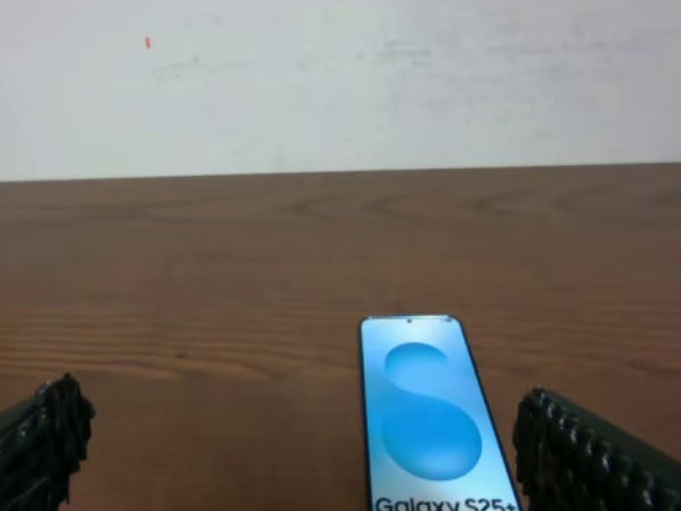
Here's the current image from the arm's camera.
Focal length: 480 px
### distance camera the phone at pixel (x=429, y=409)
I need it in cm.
28.1cm

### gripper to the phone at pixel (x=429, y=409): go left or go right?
Right

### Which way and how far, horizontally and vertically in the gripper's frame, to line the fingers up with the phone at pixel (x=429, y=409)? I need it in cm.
7.7cm to the right / 13.7cm down

